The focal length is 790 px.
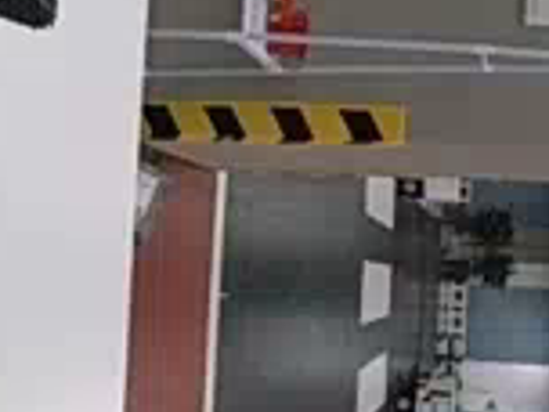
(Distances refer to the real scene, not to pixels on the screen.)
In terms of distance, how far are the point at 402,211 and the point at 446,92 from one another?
23.115 feet

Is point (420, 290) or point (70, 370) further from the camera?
point (420, 290)

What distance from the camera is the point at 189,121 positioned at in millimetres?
2188

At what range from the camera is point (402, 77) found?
6.640 ft

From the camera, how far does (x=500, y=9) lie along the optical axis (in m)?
1.977

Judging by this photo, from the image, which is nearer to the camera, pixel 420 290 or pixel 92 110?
pixel 92 110

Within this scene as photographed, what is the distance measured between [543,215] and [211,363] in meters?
10.128

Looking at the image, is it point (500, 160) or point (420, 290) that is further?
point (420, 290)

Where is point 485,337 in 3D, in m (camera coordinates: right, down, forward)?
(3.360, 2.088, 12.038)

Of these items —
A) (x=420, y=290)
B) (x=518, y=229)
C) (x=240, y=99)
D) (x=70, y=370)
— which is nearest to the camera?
(x=70, y=370)

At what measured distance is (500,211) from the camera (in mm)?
12210

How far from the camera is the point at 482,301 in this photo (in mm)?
12118

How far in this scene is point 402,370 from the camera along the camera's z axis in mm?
9382

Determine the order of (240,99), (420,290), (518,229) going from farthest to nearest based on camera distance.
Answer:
(518,229) → (420,290) → (240,99)

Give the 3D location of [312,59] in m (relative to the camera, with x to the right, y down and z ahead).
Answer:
(0.107, -0.383, 2.071)

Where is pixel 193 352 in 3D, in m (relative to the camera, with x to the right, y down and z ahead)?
(-0.285, 0.535, 2.898)

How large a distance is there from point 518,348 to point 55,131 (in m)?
12.359

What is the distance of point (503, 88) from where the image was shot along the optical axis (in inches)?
76.89

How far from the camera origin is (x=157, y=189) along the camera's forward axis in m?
2.139

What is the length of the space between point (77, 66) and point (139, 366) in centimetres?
214.7

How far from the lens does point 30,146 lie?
0.396 meters

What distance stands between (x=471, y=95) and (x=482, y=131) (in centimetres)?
9.7
